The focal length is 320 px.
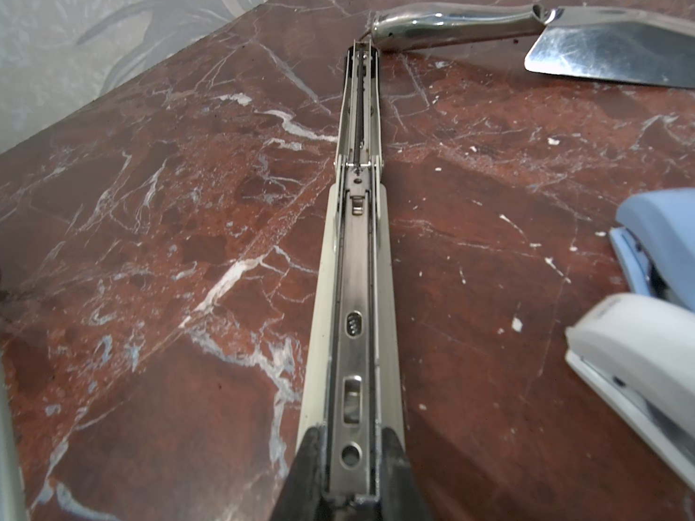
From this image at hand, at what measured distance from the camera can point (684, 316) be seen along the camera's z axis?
0.291 ft

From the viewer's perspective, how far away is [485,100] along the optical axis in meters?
0.219

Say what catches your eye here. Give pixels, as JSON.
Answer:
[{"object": "long metal rail", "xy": [357, 270]}]

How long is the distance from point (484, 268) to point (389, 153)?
0.100m

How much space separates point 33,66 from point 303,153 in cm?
42.6

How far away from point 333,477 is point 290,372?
0.217ft

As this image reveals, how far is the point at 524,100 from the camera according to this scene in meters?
0.209

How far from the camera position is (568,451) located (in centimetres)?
10.1

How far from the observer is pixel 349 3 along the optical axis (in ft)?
1.317

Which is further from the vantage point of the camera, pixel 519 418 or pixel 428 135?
pixel 428 135

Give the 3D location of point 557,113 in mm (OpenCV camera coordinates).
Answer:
(129, -84, 195)

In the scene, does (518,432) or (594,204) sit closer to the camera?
(518,432)

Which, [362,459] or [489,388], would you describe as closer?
[362,459]

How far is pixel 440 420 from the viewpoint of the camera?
113 millimetres

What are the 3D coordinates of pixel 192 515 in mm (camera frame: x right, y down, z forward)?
(-55, 86, 113)

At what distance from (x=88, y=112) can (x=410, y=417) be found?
47.6 cm

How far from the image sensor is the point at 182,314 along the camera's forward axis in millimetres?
167

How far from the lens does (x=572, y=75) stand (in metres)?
0.207
